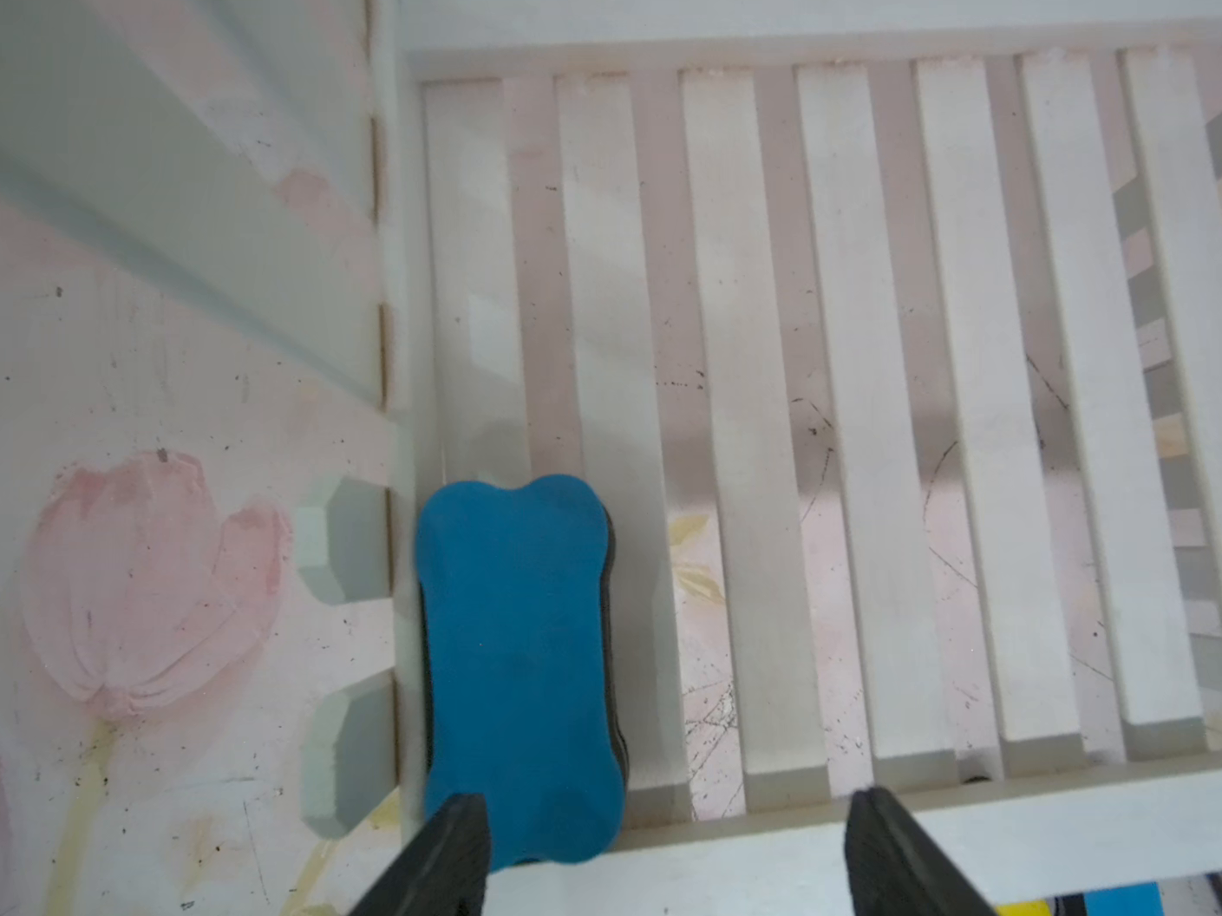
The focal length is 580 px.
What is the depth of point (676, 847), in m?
0.12
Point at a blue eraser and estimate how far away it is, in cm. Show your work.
Location: (514, 548)
Opposite edges: (429, 676), (606, 669)
Span in the image = √((606 - 429)² + (676 - 669)²) = 177 px
Actual span ≈ 3.4 cm
Distance = focal length × actual span / span in the image = 580 × 3.4 / 177 = 11.1 cm
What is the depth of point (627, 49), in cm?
13.9
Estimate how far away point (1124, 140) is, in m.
0.16
